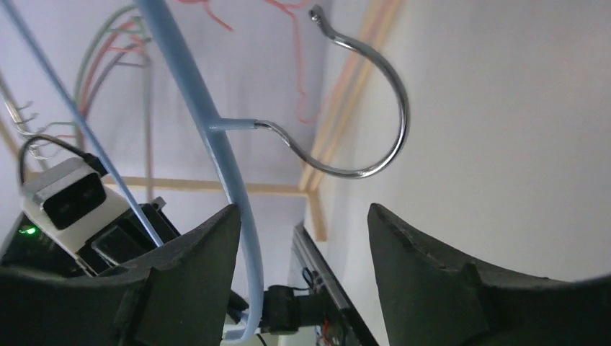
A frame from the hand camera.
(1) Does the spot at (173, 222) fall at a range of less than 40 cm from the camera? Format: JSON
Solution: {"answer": false}
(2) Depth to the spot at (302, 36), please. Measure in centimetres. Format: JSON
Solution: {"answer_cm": 79.1}
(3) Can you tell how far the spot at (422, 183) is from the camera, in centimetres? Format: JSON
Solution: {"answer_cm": 39.1}
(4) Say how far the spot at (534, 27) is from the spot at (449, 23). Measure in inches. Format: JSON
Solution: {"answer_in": 4.5}
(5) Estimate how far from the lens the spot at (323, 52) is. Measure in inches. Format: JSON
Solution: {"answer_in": 32.1}
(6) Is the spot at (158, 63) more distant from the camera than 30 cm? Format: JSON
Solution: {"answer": true}
